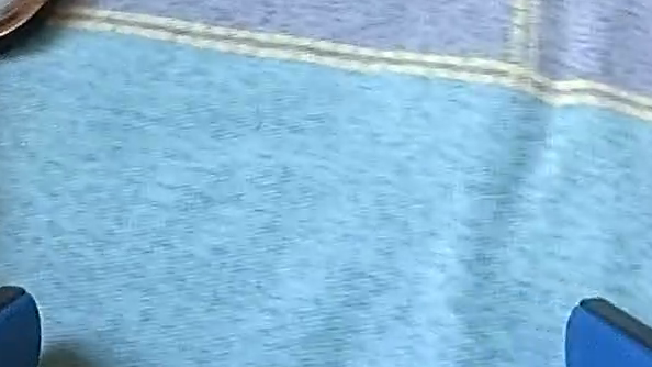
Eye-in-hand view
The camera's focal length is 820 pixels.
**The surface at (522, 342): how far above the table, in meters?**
0.000

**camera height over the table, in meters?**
0.151

